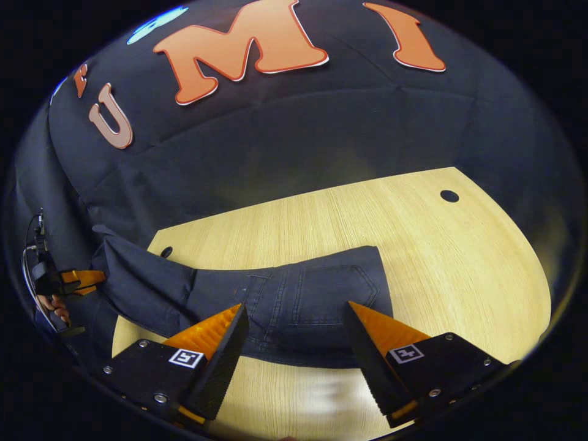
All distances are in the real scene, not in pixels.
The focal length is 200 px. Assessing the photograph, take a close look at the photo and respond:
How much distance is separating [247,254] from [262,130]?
32.5cm

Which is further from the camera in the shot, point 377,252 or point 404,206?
point 404,206

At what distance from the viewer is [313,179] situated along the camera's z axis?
51.8 cm

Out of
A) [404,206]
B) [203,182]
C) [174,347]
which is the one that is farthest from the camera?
[203,182]

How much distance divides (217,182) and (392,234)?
0.477 metres

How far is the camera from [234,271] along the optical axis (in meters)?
0.362

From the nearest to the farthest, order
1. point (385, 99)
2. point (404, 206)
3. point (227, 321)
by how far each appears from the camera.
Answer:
point (227, 321) < point (385, 99) < point (404, 206)

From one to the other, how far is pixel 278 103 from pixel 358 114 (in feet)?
0.580

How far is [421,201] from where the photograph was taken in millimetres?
414

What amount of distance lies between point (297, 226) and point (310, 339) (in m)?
0.289

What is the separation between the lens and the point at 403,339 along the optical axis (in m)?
0.078

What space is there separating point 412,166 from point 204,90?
0.594 meters

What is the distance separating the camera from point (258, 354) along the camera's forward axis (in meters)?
0.218

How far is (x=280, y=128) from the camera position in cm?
40.0

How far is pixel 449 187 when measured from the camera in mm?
434

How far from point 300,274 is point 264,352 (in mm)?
156

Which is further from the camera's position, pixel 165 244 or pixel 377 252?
pixel 165 244

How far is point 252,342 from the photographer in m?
0.229

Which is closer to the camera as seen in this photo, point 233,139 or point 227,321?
point 227,321

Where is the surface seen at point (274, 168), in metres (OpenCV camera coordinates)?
(-0.049, -0.153, 0.488)

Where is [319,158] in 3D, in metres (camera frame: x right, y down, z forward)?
(0.064, -0.175, 0.468)

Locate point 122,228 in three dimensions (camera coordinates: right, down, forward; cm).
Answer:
(-82.6, 3.8, 68.1)

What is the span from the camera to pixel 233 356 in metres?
0.090
